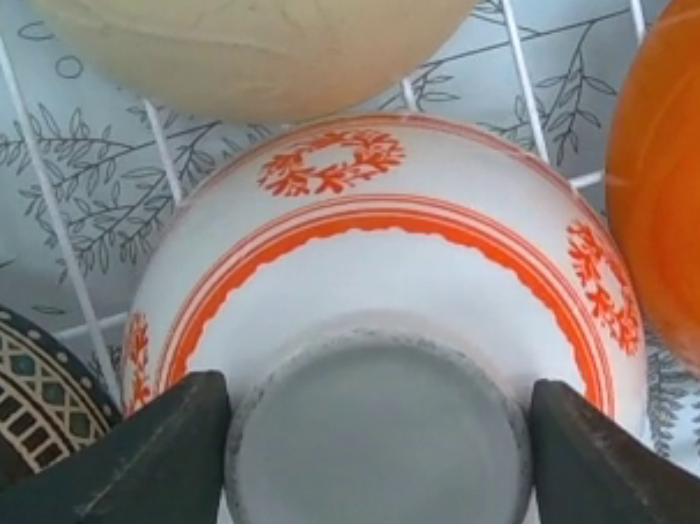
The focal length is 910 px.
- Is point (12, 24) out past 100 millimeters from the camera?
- yes
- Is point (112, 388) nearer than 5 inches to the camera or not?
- no
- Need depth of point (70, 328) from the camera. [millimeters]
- roughly 246 millimeters
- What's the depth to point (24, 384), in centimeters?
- roughly 17.6 centimeters
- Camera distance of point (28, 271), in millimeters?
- roughly 243 millimeters
